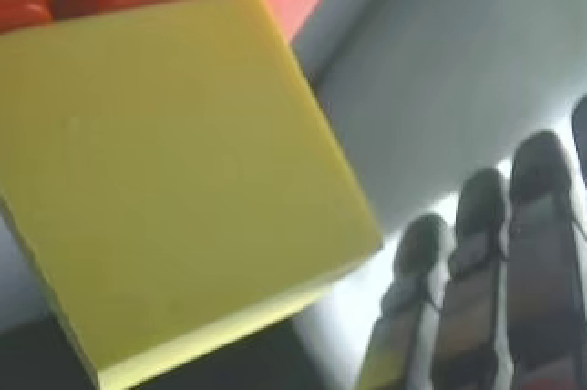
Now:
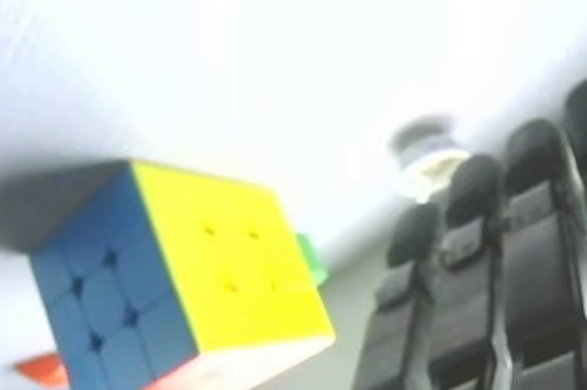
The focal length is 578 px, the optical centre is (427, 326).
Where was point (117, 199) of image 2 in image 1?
out of view
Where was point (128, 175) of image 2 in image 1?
out of view
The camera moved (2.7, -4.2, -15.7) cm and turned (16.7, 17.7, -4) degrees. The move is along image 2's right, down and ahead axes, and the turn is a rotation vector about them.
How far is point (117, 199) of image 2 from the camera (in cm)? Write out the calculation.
Same point in image 1: out of view, so can't triangulate
Depth ≈ 20.4 cm
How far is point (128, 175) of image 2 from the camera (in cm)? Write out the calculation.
Same point in image 1: out of view, so can't triangulate
Depth ≈ 20.1 cm
